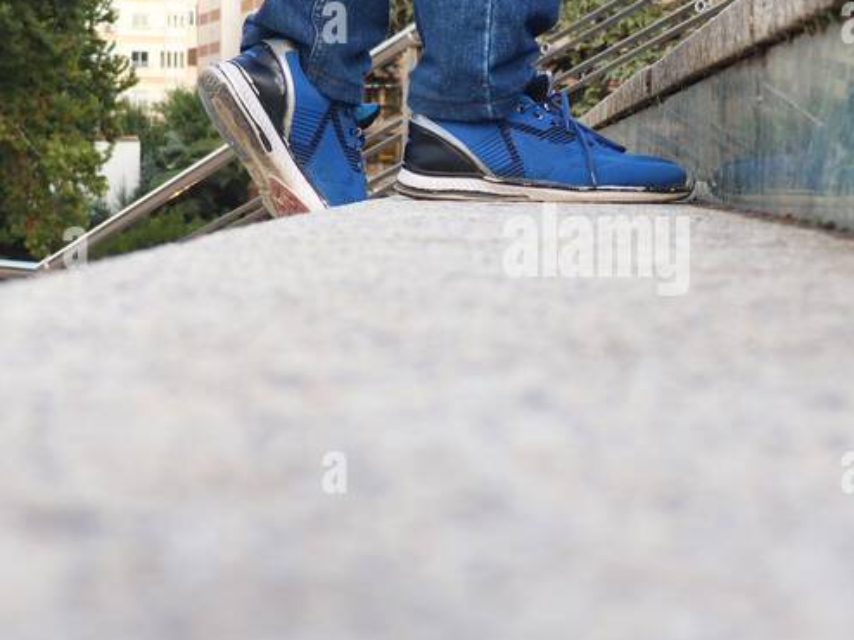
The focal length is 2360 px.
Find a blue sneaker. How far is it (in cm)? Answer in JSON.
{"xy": [531, 160], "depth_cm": 241.0}
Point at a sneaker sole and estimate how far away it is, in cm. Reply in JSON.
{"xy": [526, 191], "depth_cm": 239.7}
